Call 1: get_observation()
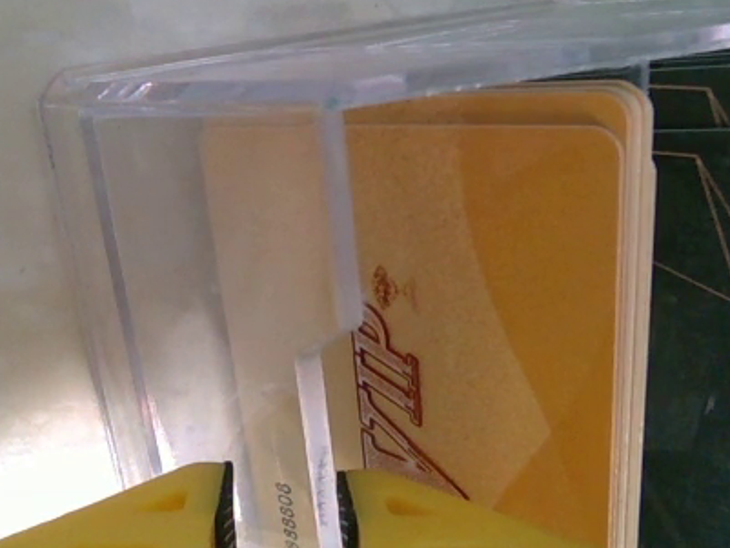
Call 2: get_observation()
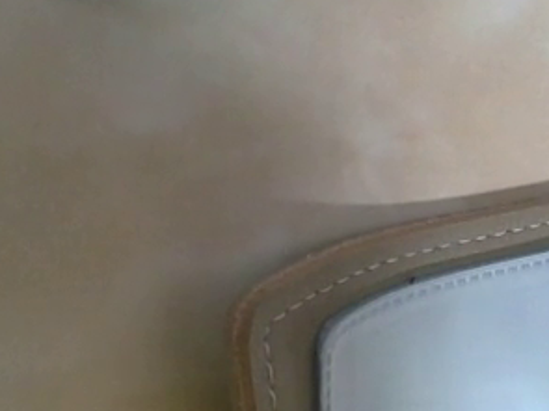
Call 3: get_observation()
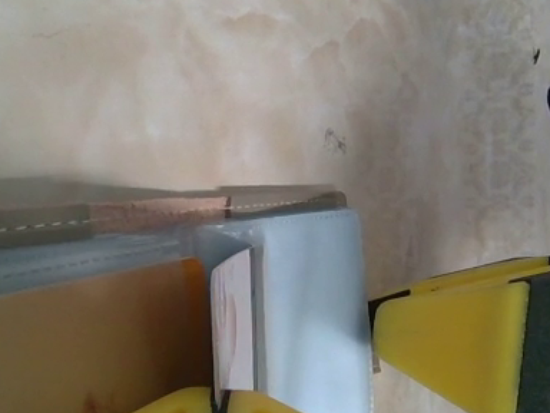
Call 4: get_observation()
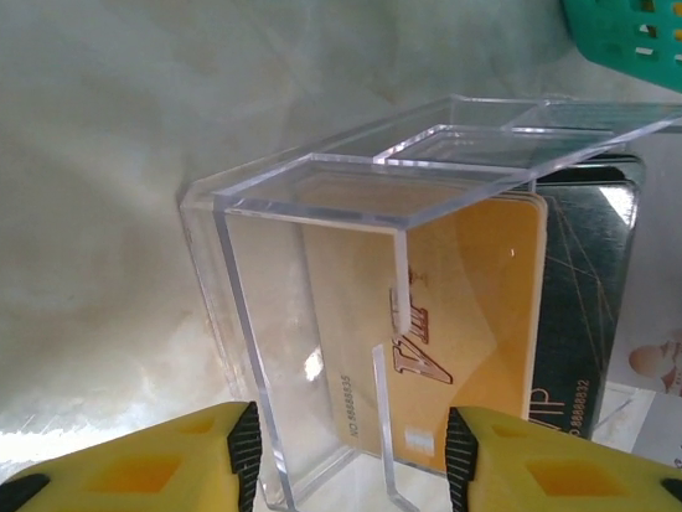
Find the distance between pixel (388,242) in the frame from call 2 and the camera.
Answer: Close to 9.4 cm.
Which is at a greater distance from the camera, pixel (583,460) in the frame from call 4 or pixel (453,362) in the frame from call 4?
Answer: Pixel (453,362) in the frame from call 4 sits farther back.
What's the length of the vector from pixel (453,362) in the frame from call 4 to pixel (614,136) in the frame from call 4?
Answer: Around 6.4 cm.
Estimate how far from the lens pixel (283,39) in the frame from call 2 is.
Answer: It's about 8.2 cm away.
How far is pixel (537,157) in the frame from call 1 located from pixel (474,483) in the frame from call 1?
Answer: My estimate is 4.5 cm.
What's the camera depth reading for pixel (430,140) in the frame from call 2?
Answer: It's roughly 9.3 cm from the lens.
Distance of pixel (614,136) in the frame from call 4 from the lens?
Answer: Roughly 10.8 cm.
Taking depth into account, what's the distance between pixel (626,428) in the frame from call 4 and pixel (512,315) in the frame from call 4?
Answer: 53.8 cm
